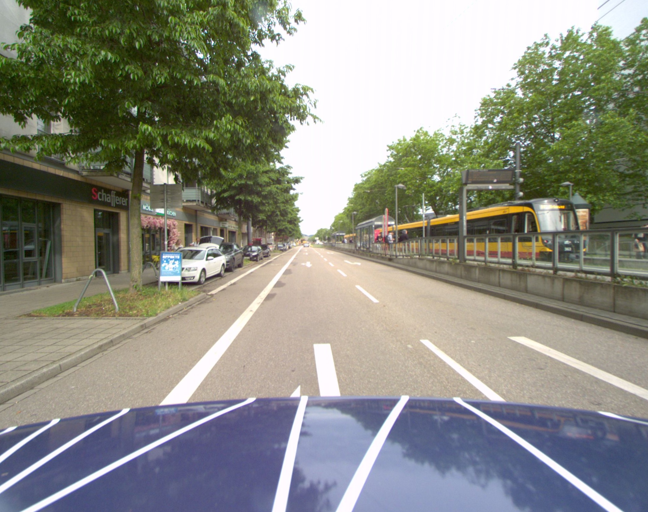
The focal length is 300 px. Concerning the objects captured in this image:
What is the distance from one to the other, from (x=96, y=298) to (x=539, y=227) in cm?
2178

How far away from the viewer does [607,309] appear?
219 inches

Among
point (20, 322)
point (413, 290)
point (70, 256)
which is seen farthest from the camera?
point (70, 256)

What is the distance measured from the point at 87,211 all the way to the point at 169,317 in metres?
8.55

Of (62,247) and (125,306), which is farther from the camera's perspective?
(62,247)

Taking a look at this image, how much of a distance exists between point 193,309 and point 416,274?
9.26 m

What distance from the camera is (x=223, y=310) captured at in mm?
7617

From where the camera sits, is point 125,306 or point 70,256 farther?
point 70,256

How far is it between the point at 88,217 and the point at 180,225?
8.95 metres

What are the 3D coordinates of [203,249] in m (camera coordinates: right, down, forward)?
(-6.07, -0.31, 14.46)

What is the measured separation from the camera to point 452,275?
438 inches

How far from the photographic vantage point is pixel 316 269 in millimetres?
18355

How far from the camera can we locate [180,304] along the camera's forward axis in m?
7.72

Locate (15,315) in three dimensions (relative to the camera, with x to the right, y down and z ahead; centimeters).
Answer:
(-714, 136, 642)

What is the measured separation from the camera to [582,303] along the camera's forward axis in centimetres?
605

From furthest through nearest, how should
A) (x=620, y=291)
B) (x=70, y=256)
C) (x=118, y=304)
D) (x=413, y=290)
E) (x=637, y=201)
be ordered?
1. (x=637, y=201)
2. (x=70, y=256)
3. (x=413, y=290)
4. (x=118, y=304)
5. (x=620, y=291)

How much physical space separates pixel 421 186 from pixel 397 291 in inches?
1482

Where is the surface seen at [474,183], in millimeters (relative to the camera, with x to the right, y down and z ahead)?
(5043, -2457, 10384)

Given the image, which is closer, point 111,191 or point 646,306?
point 646,306

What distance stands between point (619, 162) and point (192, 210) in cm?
3901

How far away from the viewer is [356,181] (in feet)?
202

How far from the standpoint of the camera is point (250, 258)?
25.3 meters

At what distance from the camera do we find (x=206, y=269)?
1189 centimetres
